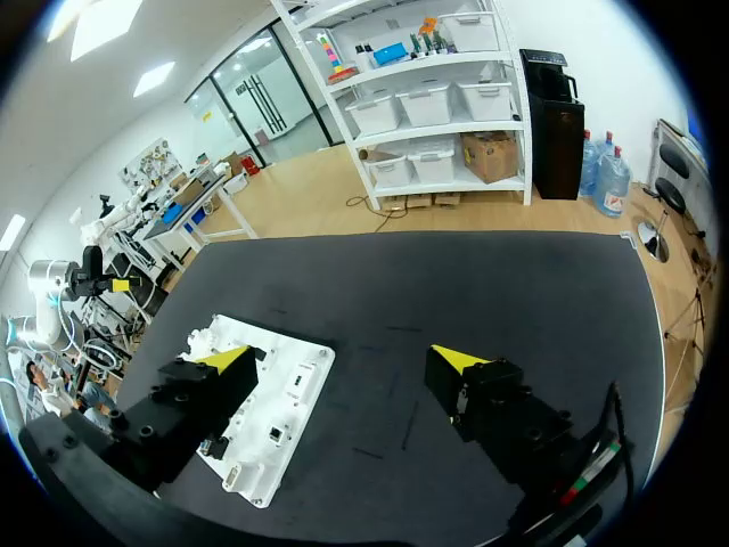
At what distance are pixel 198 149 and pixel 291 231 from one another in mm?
2836

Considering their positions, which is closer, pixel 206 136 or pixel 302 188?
pixel 302 188

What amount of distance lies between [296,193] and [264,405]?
2330 millimetres

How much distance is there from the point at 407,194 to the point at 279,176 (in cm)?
208.6

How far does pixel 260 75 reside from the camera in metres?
2.275

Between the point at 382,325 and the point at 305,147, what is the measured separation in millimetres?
3382

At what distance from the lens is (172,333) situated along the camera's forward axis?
48.3 centimetres

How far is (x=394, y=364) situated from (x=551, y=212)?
58.39 inches

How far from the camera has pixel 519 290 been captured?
251mm

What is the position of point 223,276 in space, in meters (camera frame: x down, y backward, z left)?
(0.024, -0.549, 0.323)

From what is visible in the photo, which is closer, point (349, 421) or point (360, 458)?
point (360, 458)

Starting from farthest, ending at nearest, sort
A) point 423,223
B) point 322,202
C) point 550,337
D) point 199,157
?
point 199,157
point 322,202
point 423,223
point 550,337

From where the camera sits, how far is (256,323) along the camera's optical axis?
397mm

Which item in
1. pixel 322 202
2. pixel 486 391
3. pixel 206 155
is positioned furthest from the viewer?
pixel 206 155

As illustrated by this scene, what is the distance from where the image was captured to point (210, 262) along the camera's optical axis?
0.636m

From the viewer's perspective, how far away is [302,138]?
3000mm

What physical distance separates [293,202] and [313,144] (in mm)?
1358

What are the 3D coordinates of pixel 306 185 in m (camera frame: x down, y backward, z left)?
(-0.853, -2.389, 0.467)

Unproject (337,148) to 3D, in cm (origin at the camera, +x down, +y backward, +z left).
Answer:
(-154.2, -287.9, 18.4)

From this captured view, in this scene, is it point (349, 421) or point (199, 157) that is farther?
point (199, 157)

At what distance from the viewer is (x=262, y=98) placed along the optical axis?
255.3cm

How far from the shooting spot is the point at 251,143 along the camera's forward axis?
123.30 inches

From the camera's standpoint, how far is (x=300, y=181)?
254.5cm
